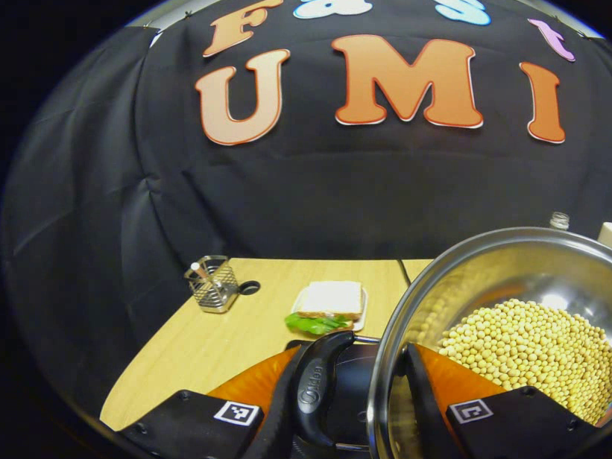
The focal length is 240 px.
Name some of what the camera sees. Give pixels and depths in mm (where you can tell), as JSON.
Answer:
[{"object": "sandwich", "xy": [329, 305], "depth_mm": 392}, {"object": "steel pot", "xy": [530, 267], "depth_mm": 145}, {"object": "wire holder", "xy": [210, 286]}]

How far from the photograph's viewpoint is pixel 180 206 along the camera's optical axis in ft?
2.38

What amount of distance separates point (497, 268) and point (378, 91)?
499 mm

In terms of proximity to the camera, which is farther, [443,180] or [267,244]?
[267,244]

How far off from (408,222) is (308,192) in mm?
283

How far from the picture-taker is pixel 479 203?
493 mm

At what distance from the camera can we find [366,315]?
1.339 ft

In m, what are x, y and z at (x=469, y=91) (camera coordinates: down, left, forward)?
(-0.368, -0.341, 0.355)

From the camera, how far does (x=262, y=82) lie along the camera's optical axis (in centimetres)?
49.5

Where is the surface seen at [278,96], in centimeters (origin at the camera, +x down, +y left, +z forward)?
(-37.2, 8.5, 50.6)

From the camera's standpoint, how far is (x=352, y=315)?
366mm

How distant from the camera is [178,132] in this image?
0.62 meters

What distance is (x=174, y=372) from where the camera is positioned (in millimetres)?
301

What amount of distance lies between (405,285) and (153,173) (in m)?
0.84

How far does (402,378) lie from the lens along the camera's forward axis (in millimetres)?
99

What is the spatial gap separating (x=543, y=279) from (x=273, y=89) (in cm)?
66.0

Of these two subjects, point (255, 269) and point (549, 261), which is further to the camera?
point (255, 269)

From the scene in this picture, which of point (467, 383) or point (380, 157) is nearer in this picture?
point (467, 383)
